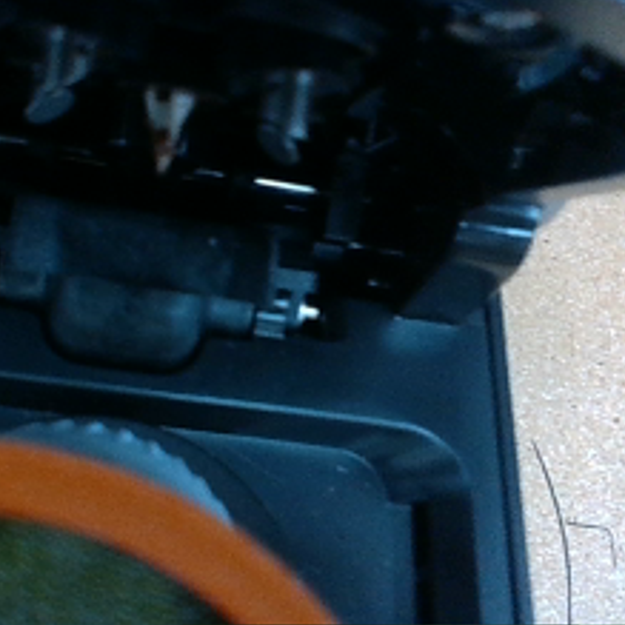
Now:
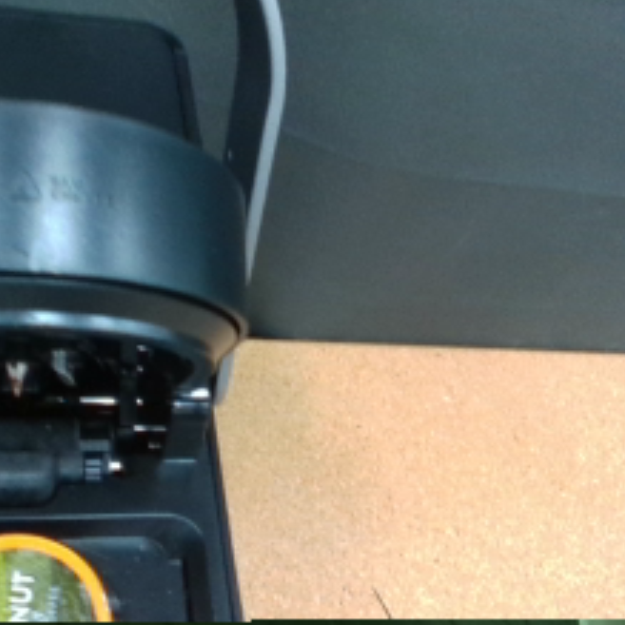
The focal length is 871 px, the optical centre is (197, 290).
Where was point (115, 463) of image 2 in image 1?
[310, 309]
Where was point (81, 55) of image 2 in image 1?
out of view
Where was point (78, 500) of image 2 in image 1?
[238, 373]
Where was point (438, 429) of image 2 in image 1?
out of view
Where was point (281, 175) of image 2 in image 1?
out of view
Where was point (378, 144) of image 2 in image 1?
out of view
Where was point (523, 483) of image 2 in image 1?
out of view
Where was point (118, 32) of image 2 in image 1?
out of view
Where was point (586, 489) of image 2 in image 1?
out of view
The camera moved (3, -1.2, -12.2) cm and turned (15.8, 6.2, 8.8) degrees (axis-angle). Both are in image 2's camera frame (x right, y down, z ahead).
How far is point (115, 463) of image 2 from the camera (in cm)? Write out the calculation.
Match in image 1: (310, 309)
Lens distortion: small
Without the rotation = (310, 309) rotated by (-15.8, -6.2, -8.8) degrees = (238, 544)
Parallax in x = 238 - 115 = 123 px
Pixels from centre = 238 - 197 = 41 px
Depth = (focal length · move right - pixels from centre · move ahead) / parallax = (871 · 3 - 41 · (-12.2)) / 123 = (2613 - (-500.2)) / 123 = 3113.2 / 123 = 25.3 cm
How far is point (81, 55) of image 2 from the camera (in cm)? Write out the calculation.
Match in image 1: out of view, so can't triangulate
Depth by eye ≈ 32.5 cm
